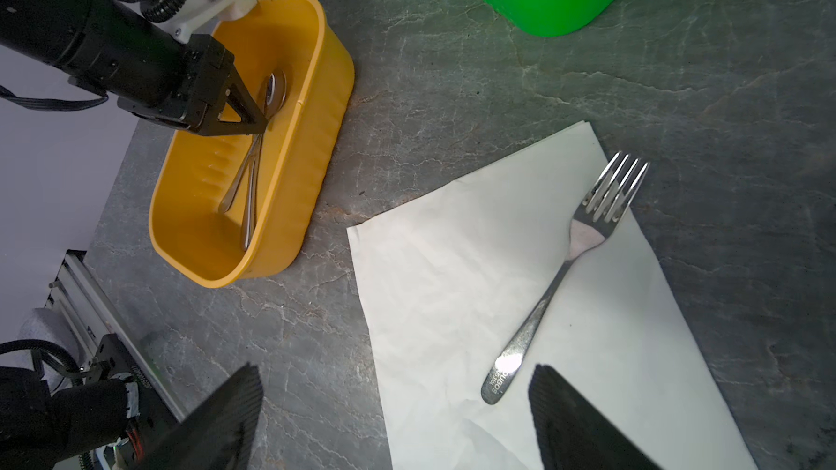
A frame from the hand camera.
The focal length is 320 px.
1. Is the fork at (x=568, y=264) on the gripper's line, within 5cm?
No
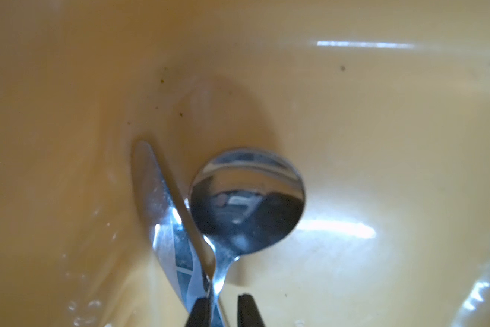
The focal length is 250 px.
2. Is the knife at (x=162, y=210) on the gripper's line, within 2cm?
No
